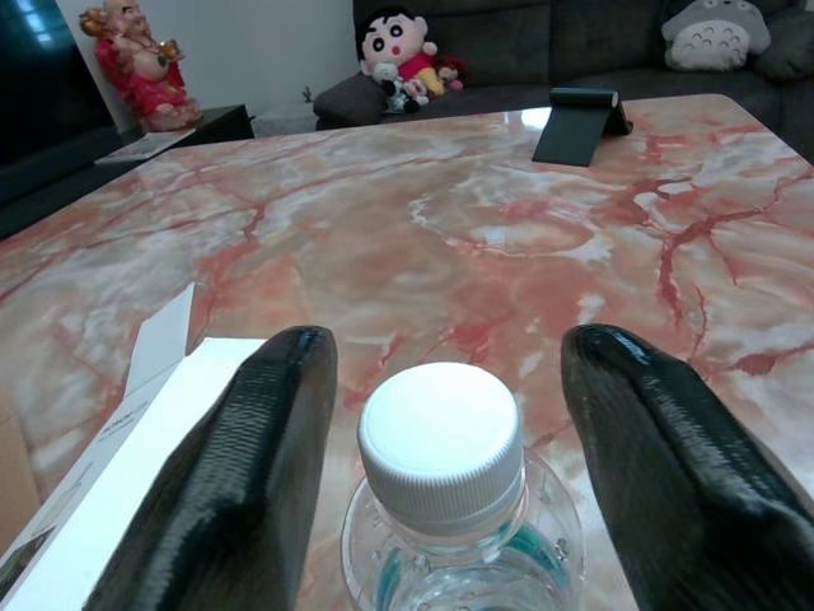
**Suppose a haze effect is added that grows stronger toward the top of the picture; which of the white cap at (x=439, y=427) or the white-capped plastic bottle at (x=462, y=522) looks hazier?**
the white cap

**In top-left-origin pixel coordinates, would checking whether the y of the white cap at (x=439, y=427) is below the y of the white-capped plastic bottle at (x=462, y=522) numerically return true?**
yes

